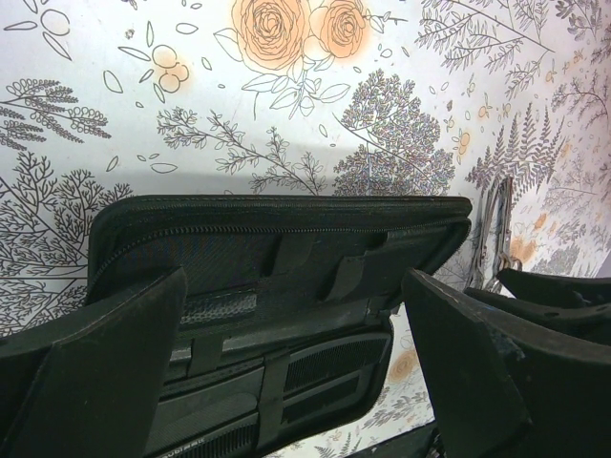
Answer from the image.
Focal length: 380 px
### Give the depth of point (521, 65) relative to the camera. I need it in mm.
282

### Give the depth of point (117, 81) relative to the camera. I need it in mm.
143

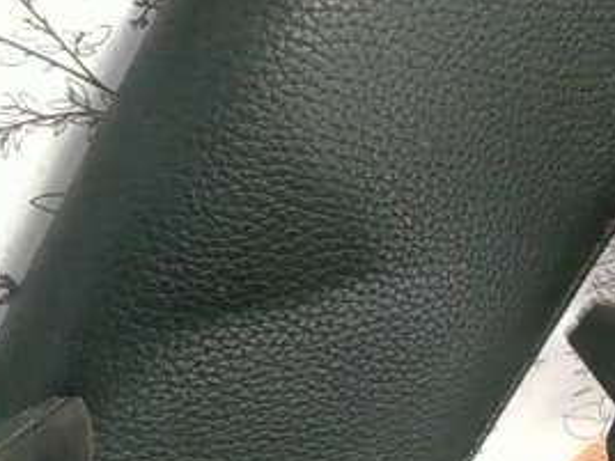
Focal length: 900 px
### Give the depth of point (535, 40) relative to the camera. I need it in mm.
169

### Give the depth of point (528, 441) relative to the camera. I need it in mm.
275

